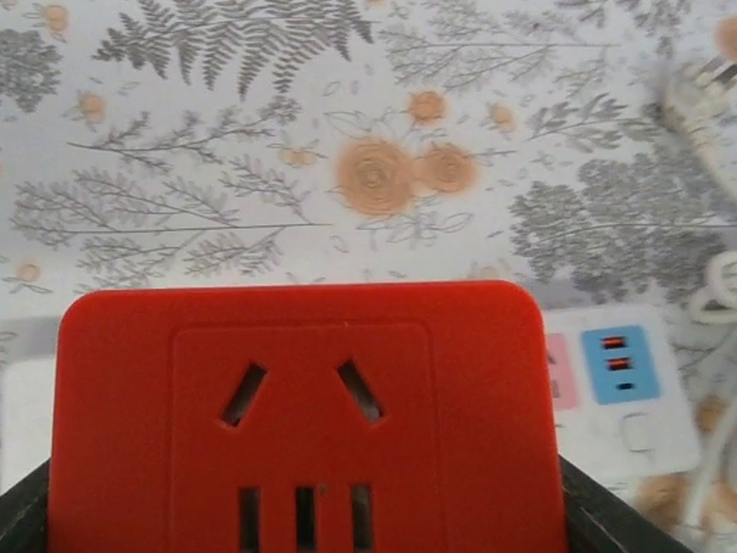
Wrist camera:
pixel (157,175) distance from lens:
0.301 m
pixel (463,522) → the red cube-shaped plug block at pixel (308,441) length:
0.019 m
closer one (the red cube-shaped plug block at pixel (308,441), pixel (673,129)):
The red cube-shaped plug block at pixel (308,441)
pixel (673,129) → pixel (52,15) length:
0.366 m
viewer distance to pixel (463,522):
0.071 m
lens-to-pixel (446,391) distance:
0.073 m
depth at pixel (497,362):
0.075 m
